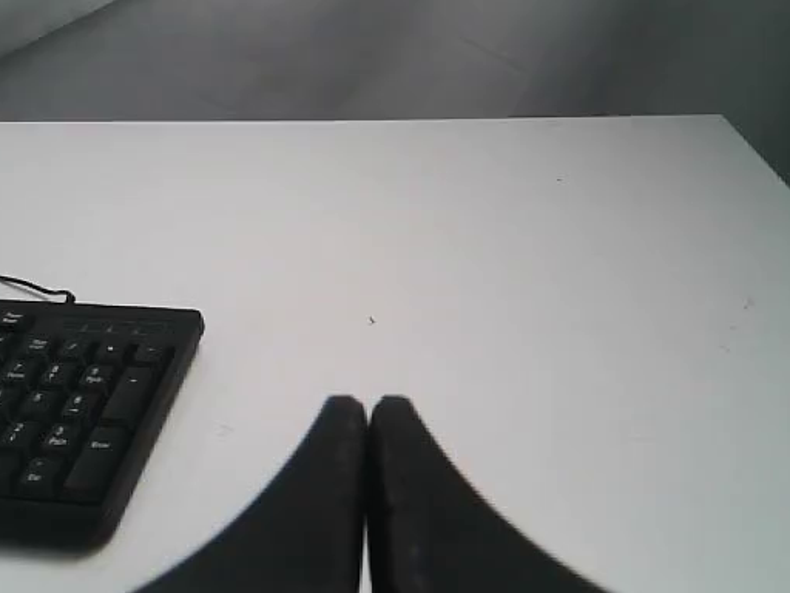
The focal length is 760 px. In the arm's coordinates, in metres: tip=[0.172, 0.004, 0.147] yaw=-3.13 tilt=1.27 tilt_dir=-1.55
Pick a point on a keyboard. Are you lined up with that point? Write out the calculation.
Keyboard: at (11, 402)
Going straight down, the gripper lands: below the picture
Offset right in the picture ~ -0.159 m
Offset up in the picture ~ 0.165 m
Picture right, in the arm's axes = (cos(yaw), sin(yaw)) = (cos(-3.13), sin(-3.13)) = (-1.000, -0.012)
Picture up, in the arm's axes = (-sin(yaw), cos(yaw)) = (0.012, -1.000)
Move = offset right * picture right + offset up * picture up = -0.159 * (-1.000, -0.012) + 0.165 * (0.012, -1.000) = (0.161, -0.163) m
Target = tip + move = (0.172, 0.004) + (0.161, -0.163) = (0.333, -0.159) m
Length of the move = sqrt(0.161**2 + (-0.163)**2) = 0.229 m
Lined up (within 0.02 m)? 0.229 >= 0.02, so no
